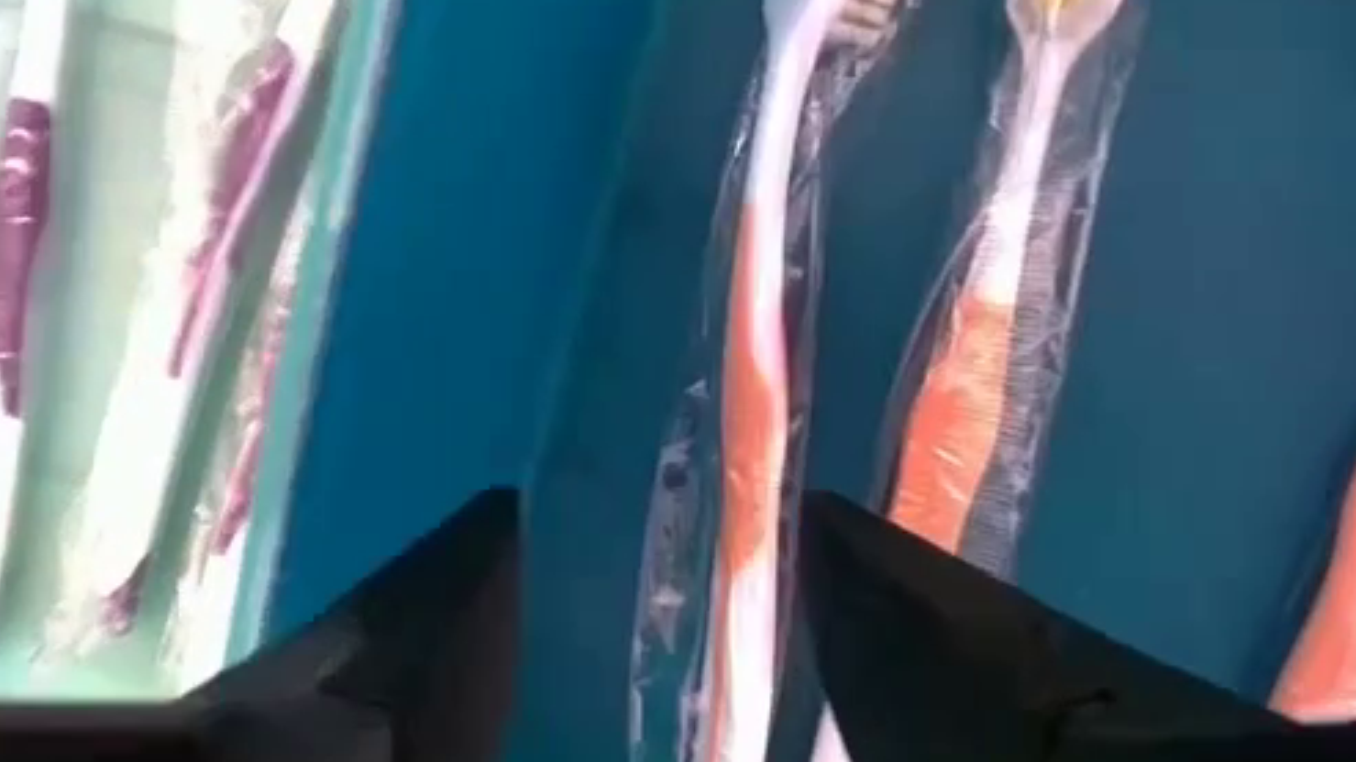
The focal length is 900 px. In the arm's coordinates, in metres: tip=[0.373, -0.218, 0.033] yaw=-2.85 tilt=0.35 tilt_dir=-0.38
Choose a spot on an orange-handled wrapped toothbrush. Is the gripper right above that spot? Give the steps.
Orange-handled wrapped toothbrush: pixel (757, 397)
Going straight down, the gripper lands at: (701, 462)
Gap right in the image ≈ 0.009 m
Gap up in the image ≈ 0.013 m
Image right, in the arm's axes = (cos(yaw), sin(yaw)) = (cos(-2.85), sin(-2.85)) = (-0.958, -0.287)
Image up, in the arm's axes = (-sin(yaw), cos(yaw)) = (0.287, -0.958)
Move = gap right × image right + gap up × image up = 0.009 × (-0.958, -0.287) + 0.013 × (0.287, -0.958) = (-0.005, -0.015) m
New position = tip + move = (0.373, -0.218) + (-0.005, -0.015) = (0.368, -0.233) m
Distance to move = √((-0.005)² + (-0.015)²) = 0.016 m
Lined up (within 0.02 m)? 0.016 < 0.02, so yes
